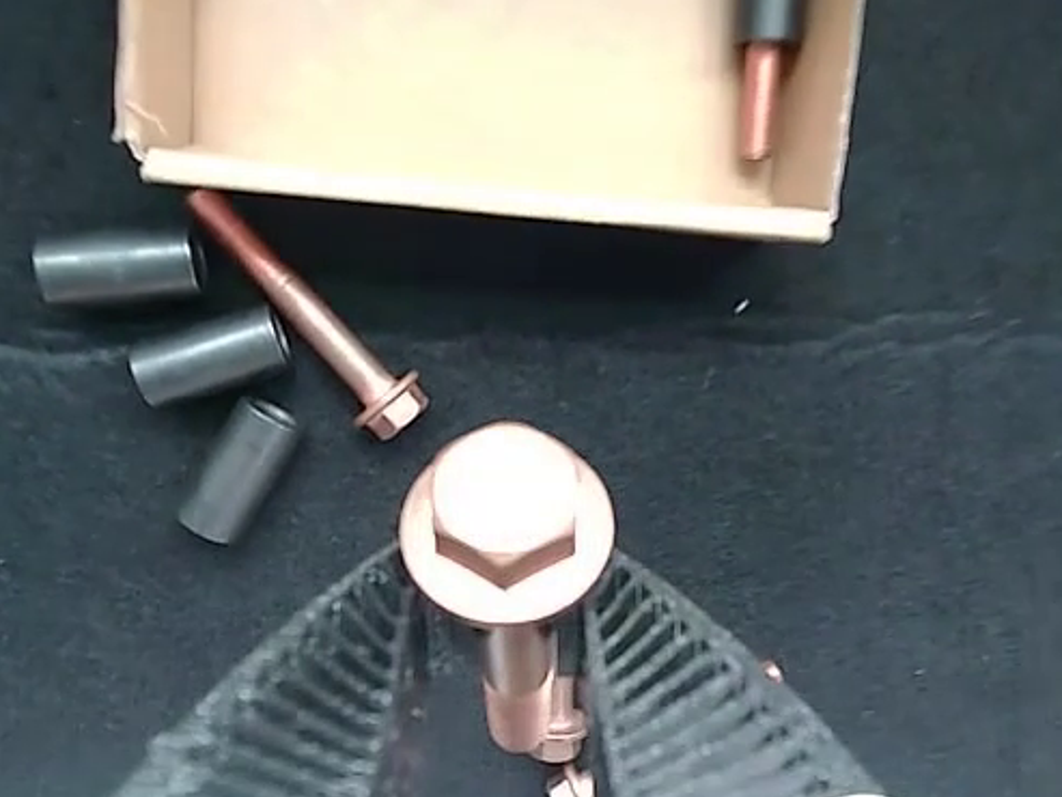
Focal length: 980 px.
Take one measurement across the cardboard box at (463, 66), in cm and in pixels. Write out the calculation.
Real size ~ 15.1 cm
Opposite edges: (117, 56), (855, 79)
Size in pixels = sqrt((855 - 117)**2 + (79 - 56)**2) = 738 px
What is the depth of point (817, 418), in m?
0.259
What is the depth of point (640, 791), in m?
0.086
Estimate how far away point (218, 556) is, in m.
0.248
